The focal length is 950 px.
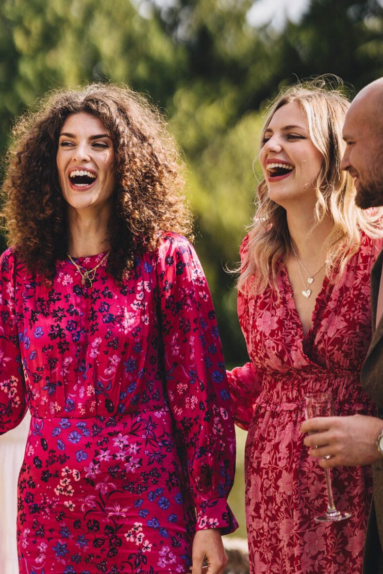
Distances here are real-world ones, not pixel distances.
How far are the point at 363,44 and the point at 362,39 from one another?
0.59ft

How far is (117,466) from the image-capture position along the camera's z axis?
293 centimetres

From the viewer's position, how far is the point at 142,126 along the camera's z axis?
3331mm

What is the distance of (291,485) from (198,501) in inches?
12.3

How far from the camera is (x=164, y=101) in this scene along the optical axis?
15.8 metres

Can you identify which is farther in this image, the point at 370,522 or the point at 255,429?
the point at 255,429

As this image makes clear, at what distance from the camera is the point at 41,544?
9.80 feet

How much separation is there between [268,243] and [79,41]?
13.9 metres

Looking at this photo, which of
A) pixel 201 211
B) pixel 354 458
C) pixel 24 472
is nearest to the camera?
pixel 354 458

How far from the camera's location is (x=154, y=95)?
15668 millimetres

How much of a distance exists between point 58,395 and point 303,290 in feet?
3.00

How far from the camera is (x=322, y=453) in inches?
102

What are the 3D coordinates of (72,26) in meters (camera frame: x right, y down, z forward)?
(-2.11, -4.62, 16.66)

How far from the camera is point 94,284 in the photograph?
312 cm

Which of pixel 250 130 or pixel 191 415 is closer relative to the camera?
pixel 191 415

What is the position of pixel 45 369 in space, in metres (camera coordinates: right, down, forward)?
(-0.47, 0.27, 3.05)

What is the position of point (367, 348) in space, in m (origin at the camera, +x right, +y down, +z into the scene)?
(0.57, 0.20, 3.05)

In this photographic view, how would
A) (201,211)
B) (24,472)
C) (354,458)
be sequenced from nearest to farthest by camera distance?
(354,458)
(24,472)
(201,211)

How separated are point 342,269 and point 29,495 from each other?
49.7 inches

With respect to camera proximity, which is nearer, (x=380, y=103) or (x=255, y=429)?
(x=380, y=103)

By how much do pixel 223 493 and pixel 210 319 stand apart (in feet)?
1.87

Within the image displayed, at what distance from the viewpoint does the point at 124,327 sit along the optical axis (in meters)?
3.02

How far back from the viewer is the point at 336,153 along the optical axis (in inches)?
132
